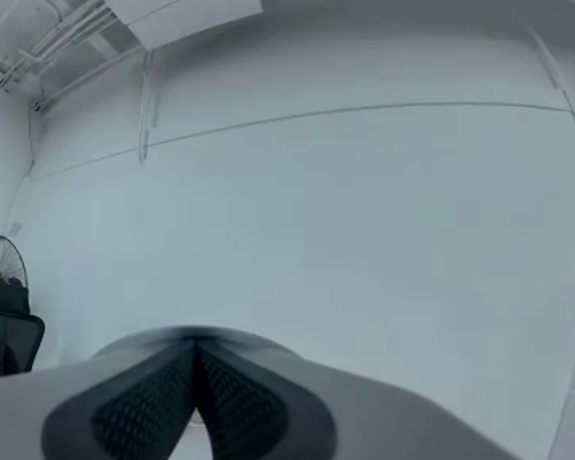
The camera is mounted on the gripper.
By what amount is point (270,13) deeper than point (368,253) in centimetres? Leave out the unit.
38.5
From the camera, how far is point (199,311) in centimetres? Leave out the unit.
107.9
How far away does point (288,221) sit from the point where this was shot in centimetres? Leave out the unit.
111.3
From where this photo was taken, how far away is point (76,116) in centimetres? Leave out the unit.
156.8
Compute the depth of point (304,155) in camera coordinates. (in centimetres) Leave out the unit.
116.3
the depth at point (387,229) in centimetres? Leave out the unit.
104.8
